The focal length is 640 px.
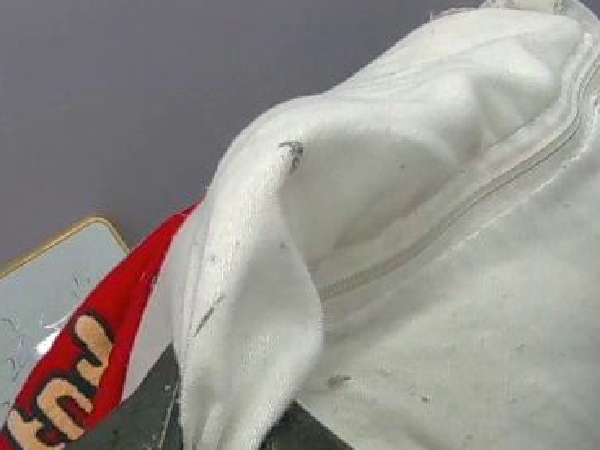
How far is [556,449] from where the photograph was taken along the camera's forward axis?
0.17 metres

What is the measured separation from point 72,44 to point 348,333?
0.56 meters

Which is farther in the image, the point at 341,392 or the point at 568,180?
the point at 568,180

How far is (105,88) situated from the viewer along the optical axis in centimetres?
66.5

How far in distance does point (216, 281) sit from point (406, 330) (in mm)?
65

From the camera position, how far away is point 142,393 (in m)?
0.10

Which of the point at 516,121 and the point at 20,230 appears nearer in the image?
the point at 516,121

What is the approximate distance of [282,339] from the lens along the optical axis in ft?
0.36

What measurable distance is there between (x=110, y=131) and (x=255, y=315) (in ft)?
2.07

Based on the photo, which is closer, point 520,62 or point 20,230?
point 520,62

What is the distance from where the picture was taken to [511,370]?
164 millimetres

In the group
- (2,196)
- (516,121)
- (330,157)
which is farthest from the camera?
(2,196)

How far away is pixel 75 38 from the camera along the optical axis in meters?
0.61

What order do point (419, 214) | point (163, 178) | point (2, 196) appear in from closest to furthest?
1. point (419, 214)
2. point (2, 196)
3. point (163, 178)

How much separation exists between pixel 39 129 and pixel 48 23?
10.7 cm

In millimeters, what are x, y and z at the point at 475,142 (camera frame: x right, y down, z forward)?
(46, -21, 177)

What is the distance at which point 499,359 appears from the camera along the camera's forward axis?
0.16m

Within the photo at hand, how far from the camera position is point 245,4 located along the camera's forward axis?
0.74 metres

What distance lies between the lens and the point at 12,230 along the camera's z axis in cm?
66.9

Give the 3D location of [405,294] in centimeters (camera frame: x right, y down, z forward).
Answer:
(2.5, 1.7, 16.0)

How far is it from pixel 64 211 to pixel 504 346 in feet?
2.07

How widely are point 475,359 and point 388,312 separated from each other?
25 mm

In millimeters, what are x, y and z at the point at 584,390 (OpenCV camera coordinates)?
(76, 45, 177)
